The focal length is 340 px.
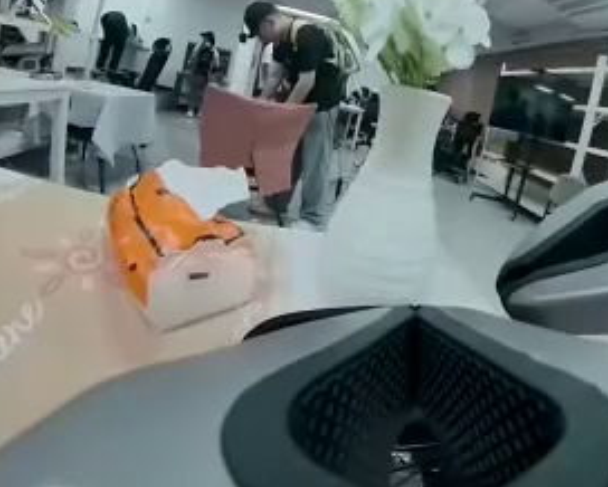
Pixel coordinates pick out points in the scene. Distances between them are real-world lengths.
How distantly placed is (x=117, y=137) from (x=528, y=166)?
4389 mm

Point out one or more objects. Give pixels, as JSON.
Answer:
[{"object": "glasses", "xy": [405, 456]}]

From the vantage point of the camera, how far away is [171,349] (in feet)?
0.86

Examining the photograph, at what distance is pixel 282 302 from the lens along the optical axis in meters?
0.33

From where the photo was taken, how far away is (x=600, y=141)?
2.82 meters

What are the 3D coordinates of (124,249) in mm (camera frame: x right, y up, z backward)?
(-140, -9, -272)

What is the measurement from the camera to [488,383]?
74 millimetres

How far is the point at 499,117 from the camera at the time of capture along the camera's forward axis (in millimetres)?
3818

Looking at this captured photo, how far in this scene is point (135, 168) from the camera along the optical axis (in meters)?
3.06

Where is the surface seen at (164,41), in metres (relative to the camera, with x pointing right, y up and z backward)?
(-1.695, 2.102, -3.389)

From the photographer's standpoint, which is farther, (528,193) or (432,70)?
(528,193)

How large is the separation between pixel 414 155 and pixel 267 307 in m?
0.19

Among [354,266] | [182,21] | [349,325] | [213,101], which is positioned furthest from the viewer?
[182,21]

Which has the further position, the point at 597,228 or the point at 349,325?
the point at 597,228

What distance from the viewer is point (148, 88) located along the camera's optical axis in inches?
138.88

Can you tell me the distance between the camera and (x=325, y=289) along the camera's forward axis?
293 millimetres

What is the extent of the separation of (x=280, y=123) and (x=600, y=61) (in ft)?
10.98

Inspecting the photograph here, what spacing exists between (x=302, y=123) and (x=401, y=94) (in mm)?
1917
